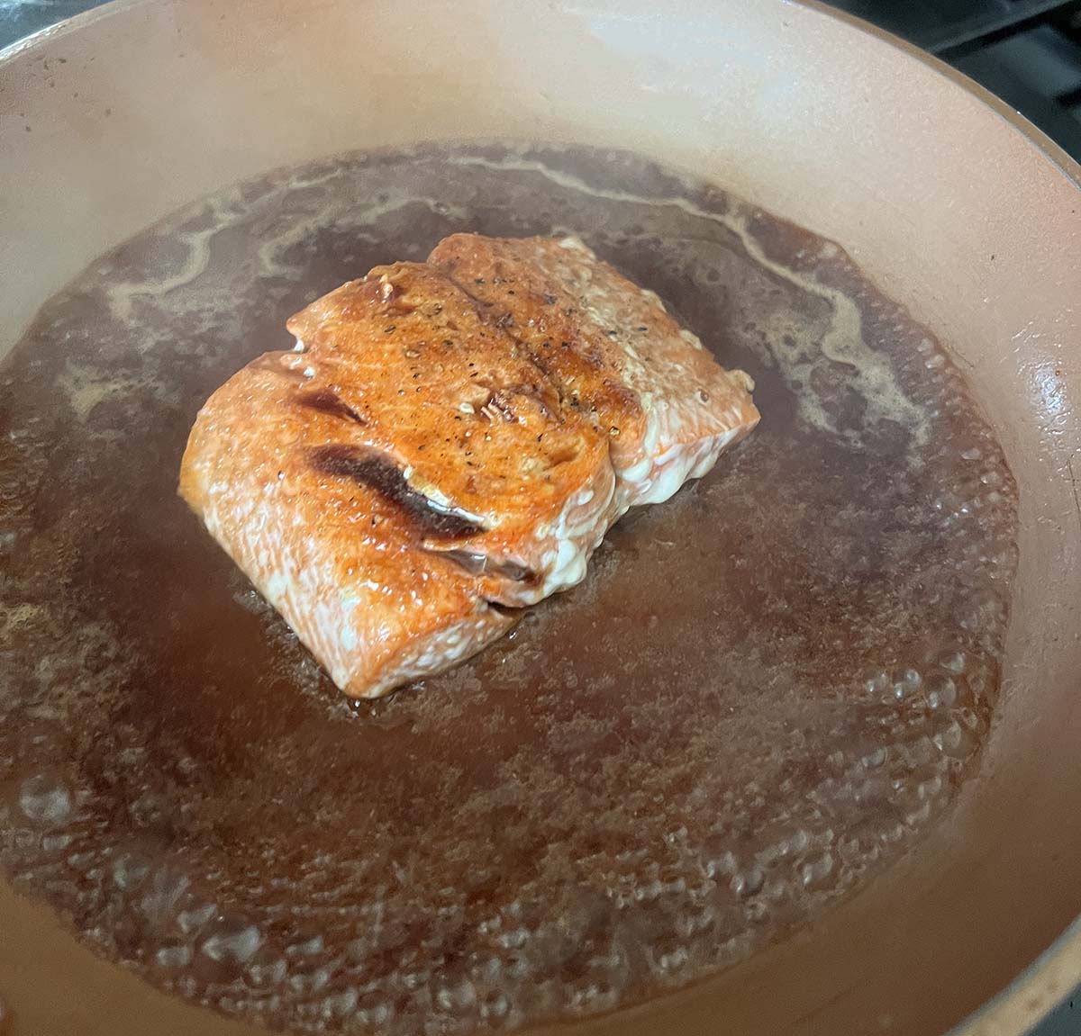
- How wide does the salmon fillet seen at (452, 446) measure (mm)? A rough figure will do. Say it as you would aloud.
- Seventy-nine millimetres
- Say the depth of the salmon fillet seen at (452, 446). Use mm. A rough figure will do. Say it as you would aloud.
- Two hundred fifty-four millimetres
